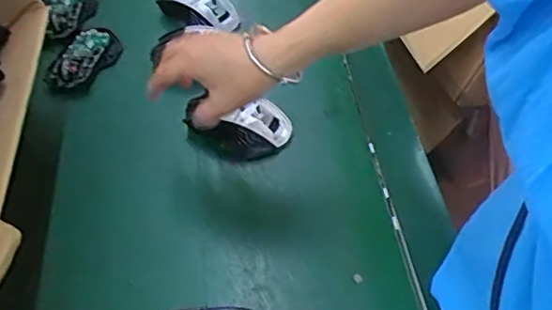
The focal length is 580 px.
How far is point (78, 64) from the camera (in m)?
0.703
